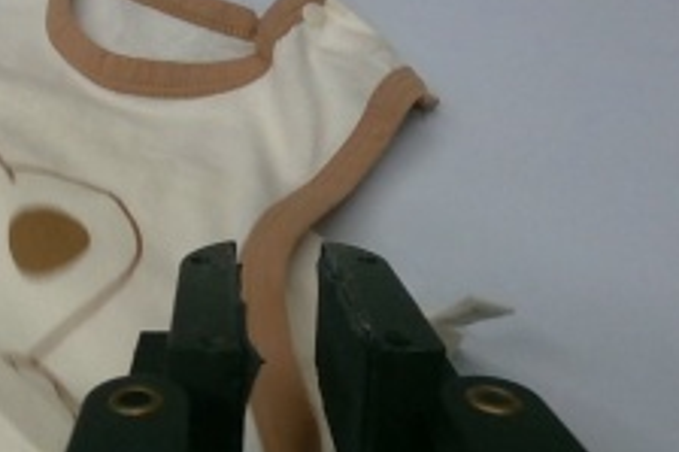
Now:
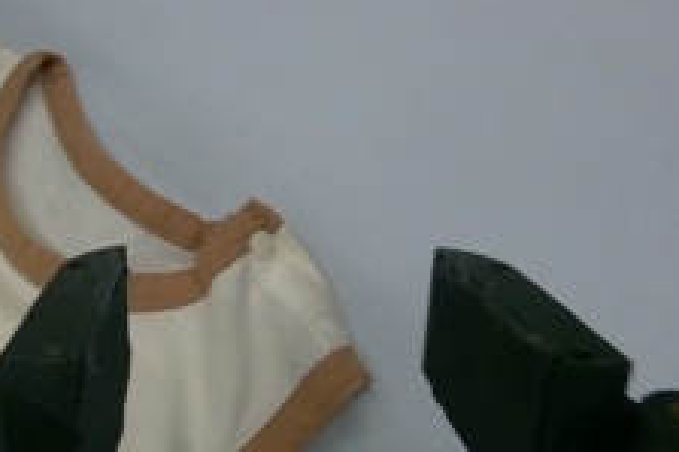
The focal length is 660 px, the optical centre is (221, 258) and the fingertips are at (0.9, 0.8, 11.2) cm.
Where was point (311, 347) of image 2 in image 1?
[373, 73]
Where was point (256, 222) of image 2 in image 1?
out of view
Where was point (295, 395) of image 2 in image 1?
[367, 113]
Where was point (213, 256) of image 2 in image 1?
[271, 29]
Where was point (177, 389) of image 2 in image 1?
[257, 137]
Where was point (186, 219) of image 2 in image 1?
[241, 13]
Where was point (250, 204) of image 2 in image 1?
out of view
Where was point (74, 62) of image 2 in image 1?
out of view
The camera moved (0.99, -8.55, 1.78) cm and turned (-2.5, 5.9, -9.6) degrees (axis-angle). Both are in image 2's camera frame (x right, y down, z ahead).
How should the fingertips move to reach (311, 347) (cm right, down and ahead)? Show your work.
Match in image 1: (373, 73)
Lens distortion: small
Corrected for the turn = (373, 73) rotated by (2.5, -5.9, 9.6) degrees = (335, 68)
Disparity in y = 68 − 347 = -279 px
Pixels from centre = 68 − 258 = -190 px
Depth = (focal length × move down − pixels from centre × move ahead) / disparity = (660 × (-8.55) − (-190) × 1.78) / (-279) = (-5643 − (-338.2)) / (-279) = -5304.8 / (-279) = 19.0 cm
Right of the camera = (x − centre x) × depth / focal length = (311 − 221) × 19.0 / 660 = 2.6 cm
Down from the camera = (y − centre y) × depth / focal length = (347 − 258) × 19.0 / 660 = 2.6 cm
From the fingertips = (right, down, depth) − fingertips = (2.6, 2.6, 19.0) − (0.9, 0.8, 11.2) = (1.7, 1.8, 7.8) cm
Between the fingers? no
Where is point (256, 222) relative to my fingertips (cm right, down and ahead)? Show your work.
Match in image 1: out of view, so can't triangulate
Depth by eye ≈ 20.7 cm
Right of the camera = (x − centre x) × depth / focal length = (256 − 221) × 20.7 / 660 = 1.1 cm
Down from the camera = (y − centre y) × depth / focal length = (222 − 258) × 20.7 / 660 = -1.1 cm
From the fingertips = (right, down, depth) − fingertips = (1.1, -1.1, 20.7) − (0.9, 0.8, 11.2) = (0.2, -1.9, 9.5) cm
Between the fingers? no
